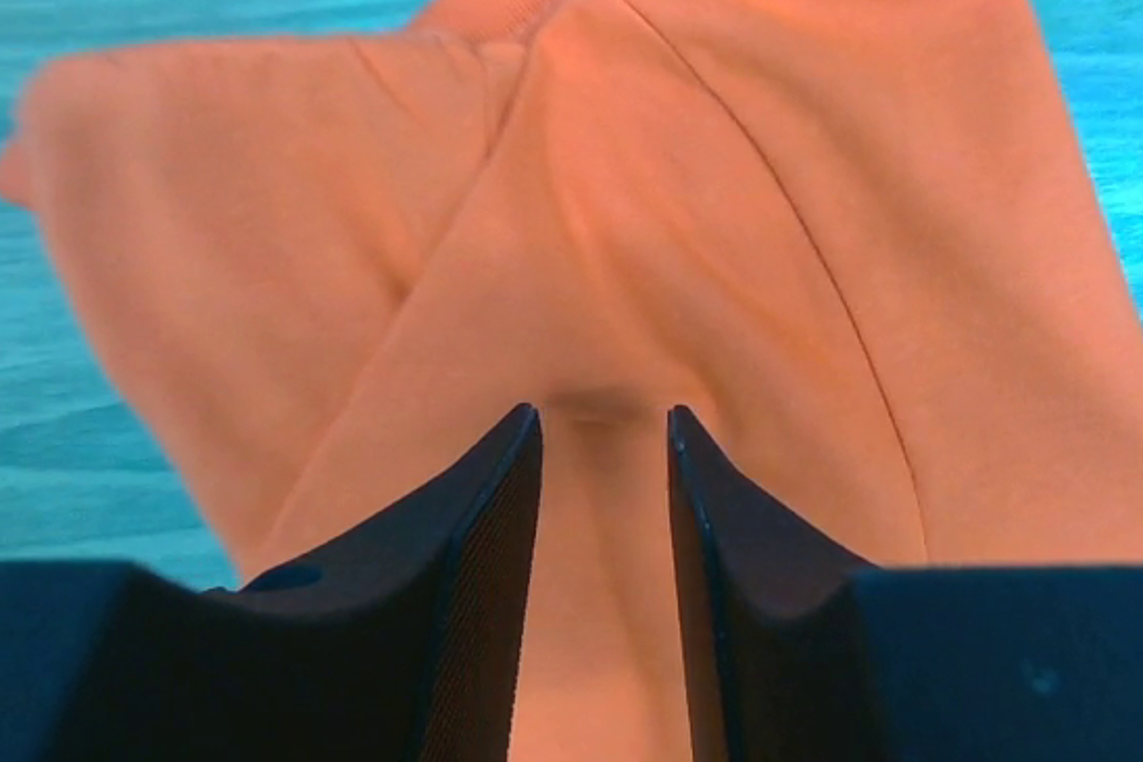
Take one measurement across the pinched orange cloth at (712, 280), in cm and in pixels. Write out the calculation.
True span ≈ 20.3 cm
Edges: (206, 511), (1068, 119)
Apparent span = sqrt((1068 - 206)^2 + (511 - 119)^2) = 947 px
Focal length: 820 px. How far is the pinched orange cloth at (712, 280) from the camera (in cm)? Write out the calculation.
Depth = focal length * true span / apparent span = 820 * 20.3 / 947 = 17.6 cm
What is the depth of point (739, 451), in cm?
17.8
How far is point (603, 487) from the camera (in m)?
0.180
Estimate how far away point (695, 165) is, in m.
0.172
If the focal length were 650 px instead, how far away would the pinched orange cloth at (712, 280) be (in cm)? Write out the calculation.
Depth = focal length * true span / apparent span = 650 * 20.3 / 947 = 13.9 cm
